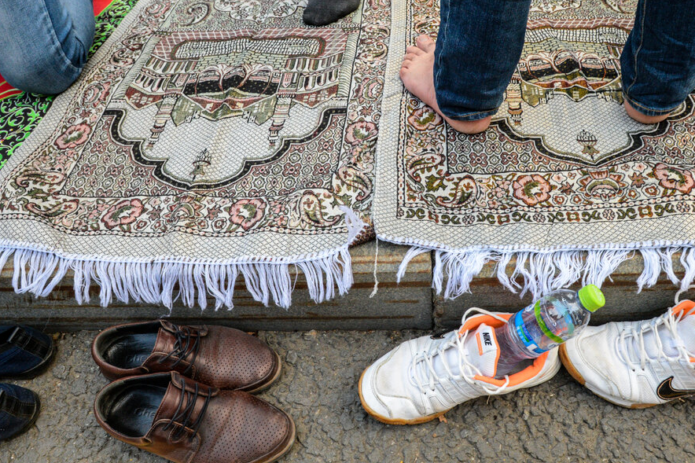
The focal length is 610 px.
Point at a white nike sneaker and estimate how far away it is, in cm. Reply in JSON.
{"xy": [676, 357], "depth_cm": 75.9}
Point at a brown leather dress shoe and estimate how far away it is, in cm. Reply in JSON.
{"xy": [194, 423], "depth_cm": 74.7}
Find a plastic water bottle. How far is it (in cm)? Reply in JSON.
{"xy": [545, 326], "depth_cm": 73.1}
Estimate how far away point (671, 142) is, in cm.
92.0
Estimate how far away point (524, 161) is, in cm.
91.5
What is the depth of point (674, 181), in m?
0.864
